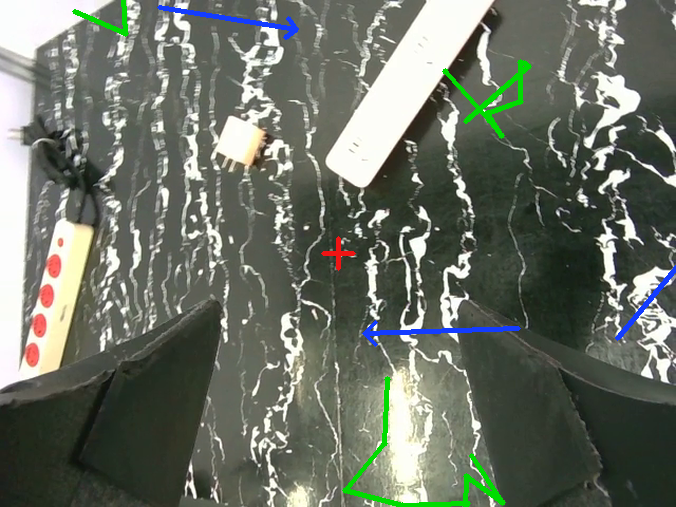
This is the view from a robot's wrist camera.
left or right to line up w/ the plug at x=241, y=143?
left

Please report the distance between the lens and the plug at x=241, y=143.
44.9 centimetres

